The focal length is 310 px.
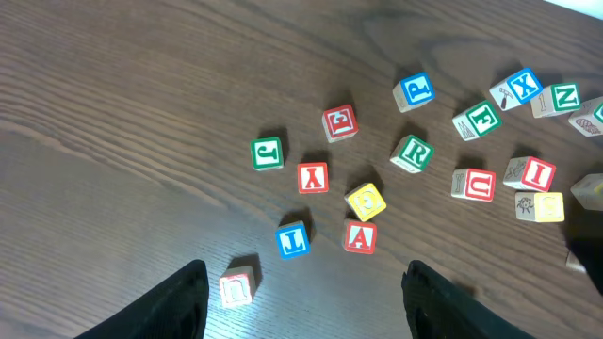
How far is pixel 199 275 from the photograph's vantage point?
88 mm

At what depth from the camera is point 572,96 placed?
318mm

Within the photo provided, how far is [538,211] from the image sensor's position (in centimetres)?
31.2

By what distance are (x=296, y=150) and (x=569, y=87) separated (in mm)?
296

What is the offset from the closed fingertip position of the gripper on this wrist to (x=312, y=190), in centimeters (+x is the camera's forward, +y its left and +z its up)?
(21.7, -1.0, 1.2)

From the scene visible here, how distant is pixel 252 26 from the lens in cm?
35.1

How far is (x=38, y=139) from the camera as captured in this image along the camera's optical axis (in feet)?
1.126

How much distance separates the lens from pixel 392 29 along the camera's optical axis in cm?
35.2

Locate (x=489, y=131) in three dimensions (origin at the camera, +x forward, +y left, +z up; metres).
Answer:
(0.317, -0.193, 0.040)

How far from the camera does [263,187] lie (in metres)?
0.342

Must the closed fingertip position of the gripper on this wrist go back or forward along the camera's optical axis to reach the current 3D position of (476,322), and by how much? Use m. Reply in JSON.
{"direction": "back", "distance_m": 0.036}

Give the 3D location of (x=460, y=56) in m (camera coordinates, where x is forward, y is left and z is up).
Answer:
(0.351, -0.180, 0.130)

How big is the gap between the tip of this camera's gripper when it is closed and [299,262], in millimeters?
252

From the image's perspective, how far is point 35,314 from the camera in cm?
33.3

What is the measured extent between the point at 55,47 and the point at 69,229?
0.209m

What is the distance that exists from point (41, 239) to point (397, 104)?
426mm

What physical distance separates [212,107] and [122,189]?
137 millimetres

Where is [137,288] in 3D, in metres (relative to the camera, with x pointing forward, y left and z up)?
(0.335, 0.184, -0.131)

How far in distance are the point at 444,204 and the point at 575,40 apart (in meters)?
0.247

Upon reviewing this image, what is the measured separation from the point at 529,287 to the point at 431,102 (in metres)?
0.235

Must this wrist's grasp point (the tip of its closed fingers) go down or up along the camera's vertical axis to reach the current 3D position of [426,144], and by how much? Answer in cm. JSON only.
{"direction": "up", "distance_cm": 6.0}

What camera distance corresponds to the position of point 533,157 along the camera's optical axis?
34.5 cm
